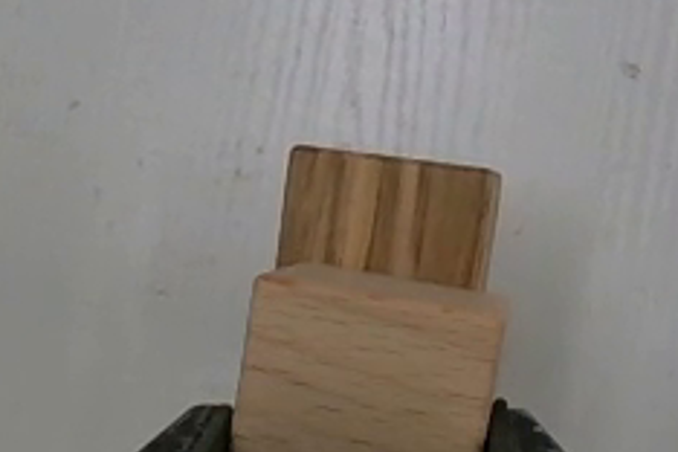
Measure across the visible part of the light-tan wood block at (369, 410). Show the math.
Physical size ≈ 2.8 cm
Endpoints: (242, 388), (481, 431)
Apparent size = √((481 - 242)² + (431 - 388)²) = 243 px
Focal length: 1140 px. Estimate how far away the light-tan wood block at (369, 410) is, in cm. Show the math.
Depth = focal length · physical size / apparent size = 1140 · 2.8 / 243 = 13.1 cm
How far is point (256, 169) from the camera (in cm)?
26.8
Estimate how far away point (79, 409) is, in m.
0.28
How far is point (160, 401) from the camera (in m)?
0.28
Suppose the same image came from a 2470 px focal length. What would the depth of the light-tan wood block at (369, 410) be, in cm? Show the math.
Depth = focal length · physical size / apparent size = 2470 · 2.8 / 243 = 28.5 cm
